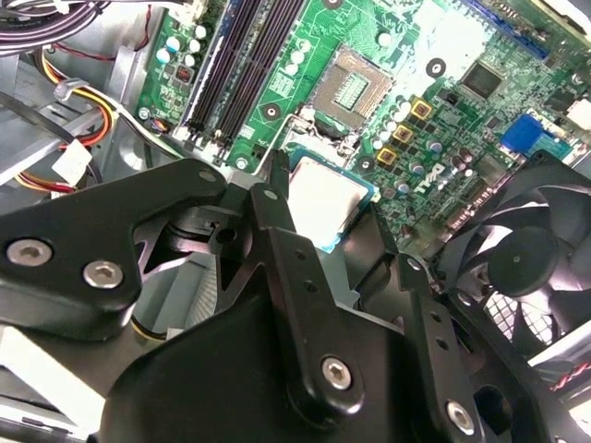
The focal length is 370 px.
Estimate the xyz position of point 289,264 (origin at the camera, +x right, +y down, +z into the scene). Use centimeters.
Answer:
(-0.1, 1.0, 8.2)

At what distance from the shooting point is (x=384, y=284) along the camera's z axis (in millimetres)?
118

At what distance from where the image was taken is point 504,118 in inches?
9.33

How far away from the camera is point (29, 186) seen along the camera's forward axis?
0.704 ft

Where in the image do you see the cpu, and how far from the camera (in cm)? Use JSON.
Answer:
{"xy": [326, 195], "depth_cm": 14.9}

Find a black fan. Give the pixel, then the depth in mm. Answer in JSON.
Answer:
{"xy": [526, 268], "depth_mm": 172}

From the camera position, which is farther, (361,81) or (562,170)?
(361,81)

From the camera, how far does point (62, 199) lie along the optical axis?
0.075 m

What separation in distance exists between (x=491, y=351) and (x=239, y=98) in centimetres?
19.8

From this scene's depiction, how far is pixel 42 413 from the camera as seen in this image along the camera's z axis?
0.571 ft

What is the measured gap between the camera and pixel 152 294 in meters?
0.276

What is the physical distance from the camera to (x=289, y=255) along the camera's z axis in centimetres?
8.5

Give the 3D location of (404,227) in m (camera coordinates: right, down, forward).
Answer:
(0.086, 0.006, 0.287)

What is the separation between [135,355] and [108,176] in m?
0.253

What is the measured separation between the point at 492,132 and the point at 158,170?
0.227 meters

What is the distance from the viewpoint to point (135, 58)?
0.231 m

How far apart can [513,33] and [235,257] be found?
0.202m

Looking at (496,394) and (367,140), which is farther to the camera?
(367,140)

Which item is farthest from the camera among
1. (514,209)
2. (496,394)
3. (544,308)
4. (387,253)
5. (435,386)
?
(514,209)
